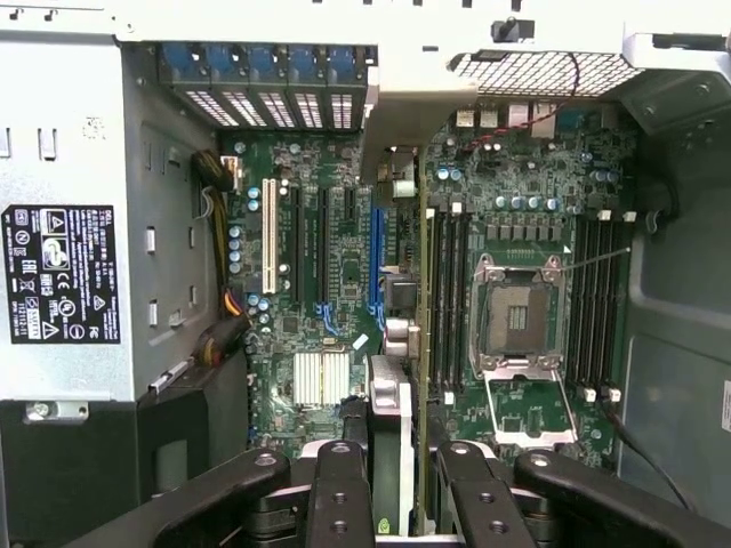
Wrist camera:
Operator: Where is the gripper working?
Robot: Inside an open computer case
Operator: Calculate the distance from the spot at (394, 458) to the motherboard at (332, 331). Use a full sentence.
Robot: The spot at (394, 458) and the motherboard at (332, 331) sit about 23 centimetres from each other.
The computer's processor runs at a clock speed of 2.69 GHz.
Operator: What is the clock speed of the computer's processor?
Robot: 2.69 GHz
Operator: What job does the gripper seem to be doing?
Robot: It seems to be putting a circuit board card into a computer or taking it out.
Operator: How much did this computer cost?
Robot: Can't tell from the photo
